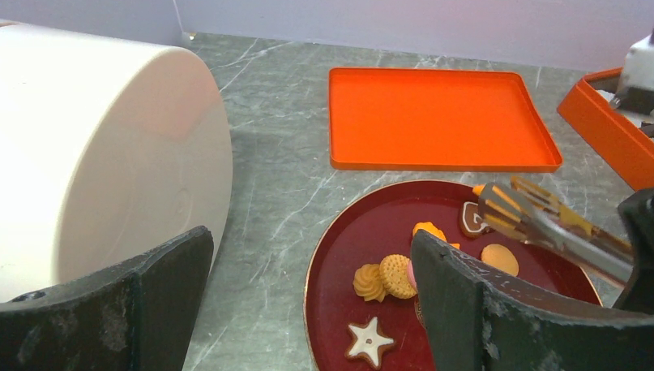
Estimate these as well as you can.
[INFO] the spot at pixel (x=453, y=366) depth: 10cm
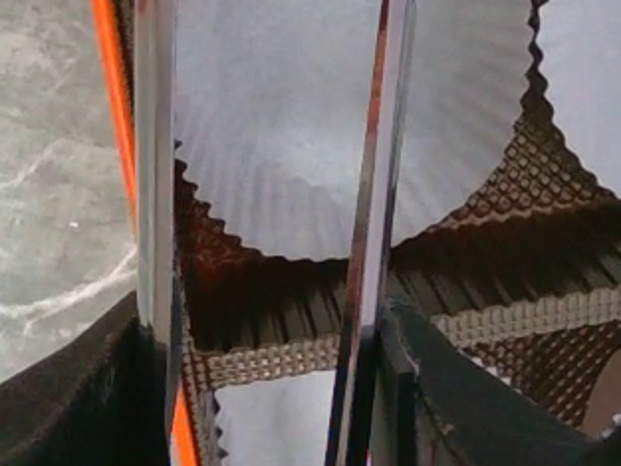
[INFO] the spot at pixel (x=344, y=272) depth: 20cm
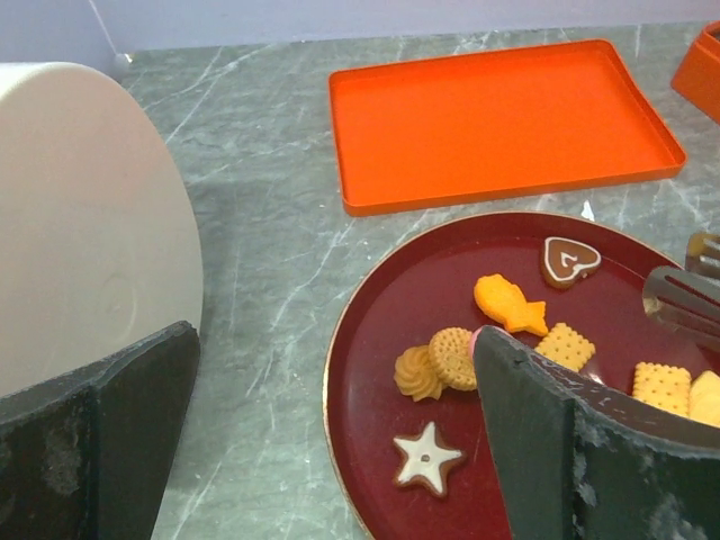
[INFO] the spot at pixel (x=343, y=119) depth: 52cm
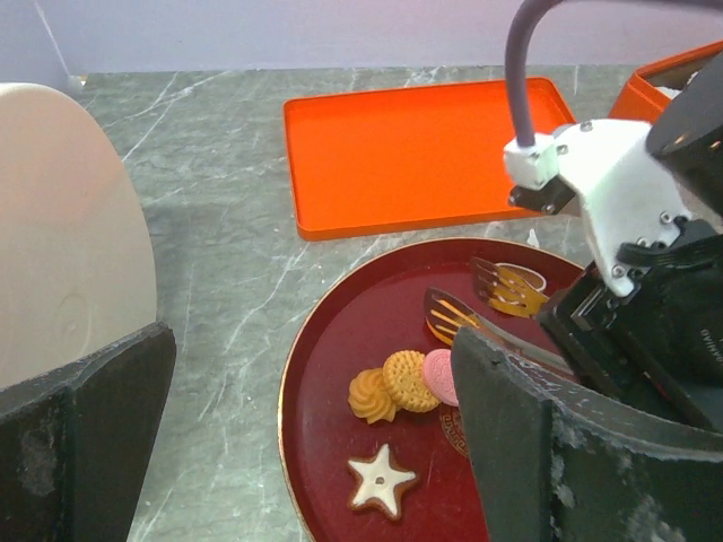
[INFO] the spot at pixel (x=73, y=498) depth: 9cm
